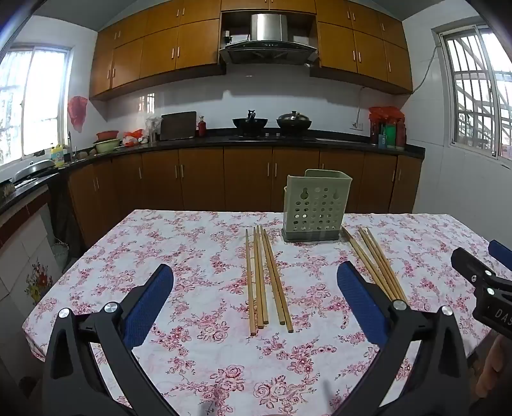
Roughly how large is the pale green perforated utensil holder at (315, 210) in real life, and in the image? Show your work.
True span ≈ 15.6 cm
Edge pixels: (313, 241), (319, 169)
Span in the image = √((319 − 313)² + (241 − 169)²) = 72 px
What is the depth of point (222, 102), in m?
1.810
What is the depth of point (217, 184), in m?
1.557
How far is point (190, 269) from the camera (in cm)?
31.8
